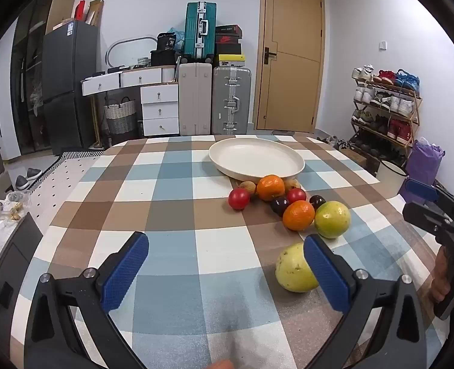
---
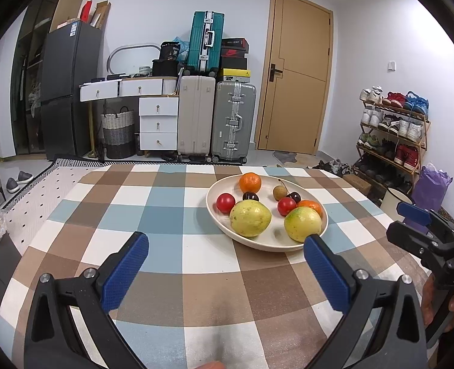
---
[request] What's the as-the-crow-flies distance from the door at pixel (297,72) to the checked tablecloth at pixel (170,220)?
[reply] around 2.26 metres
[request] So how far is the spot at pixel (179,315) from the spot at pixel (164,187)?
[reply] around 0.25 metres
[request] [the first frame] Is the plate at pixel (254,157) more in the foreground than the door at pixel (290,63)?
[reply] yes
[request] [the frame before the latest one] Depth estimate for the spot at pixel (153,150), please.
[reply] around 0.43 metres
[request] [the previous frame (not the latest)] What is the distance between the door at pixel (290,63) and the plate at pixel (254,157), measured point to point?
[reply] around 2.12 metres
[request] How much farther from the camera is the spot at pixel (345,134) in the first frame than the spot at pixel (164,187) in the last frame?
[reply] 1.49 metres
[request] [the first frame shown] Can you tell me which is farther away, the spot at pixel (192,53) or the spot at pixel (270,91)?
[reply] the spot at pixel (270,91)
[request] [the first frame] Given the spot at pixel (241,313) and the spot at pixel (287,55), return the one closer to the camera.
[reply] the spot at pixel (241,313)
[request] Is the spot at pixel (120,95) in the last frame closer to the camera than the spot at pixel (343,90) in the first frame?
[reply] yes
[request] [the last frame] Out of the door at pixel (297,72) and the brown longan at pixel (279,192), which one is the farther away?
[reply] the door
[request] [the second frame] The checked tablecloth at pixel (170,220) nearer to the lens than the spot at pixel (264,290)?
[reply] no
